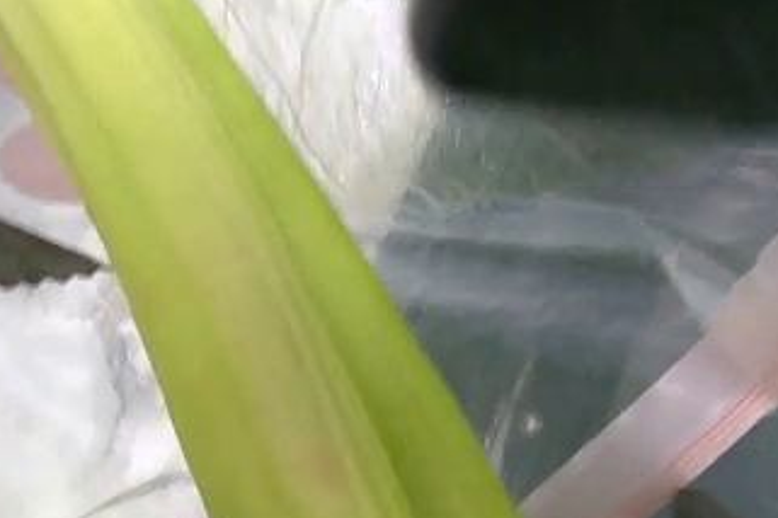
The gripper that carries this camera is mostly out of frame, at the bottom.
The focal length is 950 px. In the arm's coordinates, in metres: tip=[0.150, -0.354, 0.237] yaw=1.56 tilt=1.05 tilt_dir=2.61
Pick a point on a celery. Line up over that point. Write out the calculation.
Celery: pixel (231, 354)
Going straight down, the gripper lands at: (84, 439)
Offset right in the picture ≈ -0.053 m, after correcting for the viewing angle (in raw pixels, the point is right of the landing spot)
Offset up in the picture ≈ 0.023 m
Picture right, in the arm's axes = (cos(yaw), sin(yaw)) = (cos(1.56), sin(1.56)) = (0.011, 1.000)
Picture up, in the arm's axes = (-sin(yaw), cos(yaw)) = (-1.000, 0.011)
Move = offset right * picture right + offset up * picture up = -0.053 * (0.011, 1.000) + 0.023 * (-1.000, 0.011) = (-0.024, -0.053) m
New position = tip + move = (0.150, -0.354) + (-0.024, -0.053) = (0.126, -0.407) m
Length of the move = sqrt((-0.024)^2 + (-0.053)^2) = 0.058 m
Already lined up (within 0.02 m)? 0.058 >= 0.02, so no
